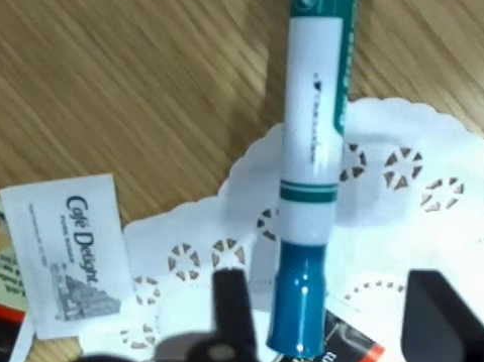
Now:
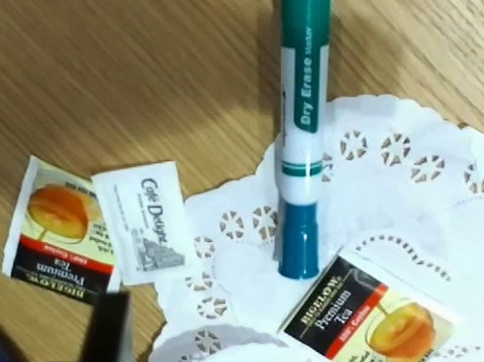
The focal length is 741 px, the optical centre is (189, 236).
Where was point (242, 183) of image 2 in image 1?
[199, 205]
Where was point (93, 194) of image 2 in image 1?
[1, 214]
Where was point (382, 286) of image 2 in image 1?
[376, 348]
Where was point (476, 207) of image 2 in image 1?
out of view
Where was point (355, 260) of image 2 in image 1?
[342, 312]
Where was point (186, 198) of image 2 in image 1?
[125, 223]
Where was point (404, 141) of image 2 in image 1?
[414, 158]
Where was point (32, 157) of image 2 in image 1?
out of view
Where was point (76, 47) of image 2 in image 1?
out of view
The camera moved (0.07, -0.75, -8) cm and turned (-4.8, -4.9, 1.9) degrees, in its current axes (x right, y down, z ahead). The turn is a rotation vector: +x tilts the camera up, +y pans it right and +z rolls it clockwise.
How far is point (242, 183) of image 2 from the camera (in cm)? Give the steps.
In image 1: (199, 205)
Lens distortion: small
Without the rotation = (199, 205) rotated by (4.8, 4.9, -1.9) degrees = (261, 141)
Parallax in y = 141 − 183 = -42 px
Pixels from centre = 141 − 236 = -95 px
Depth = (focal length × move down − pixels from centre × move ahead) / parallax = (741 × (-0.75) − (-95) × (-8)) / (-42) = (-555.75 − 760) / (-42) = -1315.75 / (-42) = 31.3 cm
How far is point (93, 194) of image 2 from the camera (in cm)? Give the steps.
In image 1: (1, 214)
Lens distortion: small
Without the rotation = (1, 214) rotated by (4.8, 4.9, -1.9) degrees = (65, 158)
Parallax in y = 158 − 194 = -36 px
Pixels from centre = 158 − 236 = -78 px
Depth = (focal length × move down − pixels from centre × move ahead) / parallax = (741 × (-0.75) − (-78) × (-8)) / (-36) = (-555.75 − 624) / (-36) = -1179.75 / (-36) = 32.8 cm
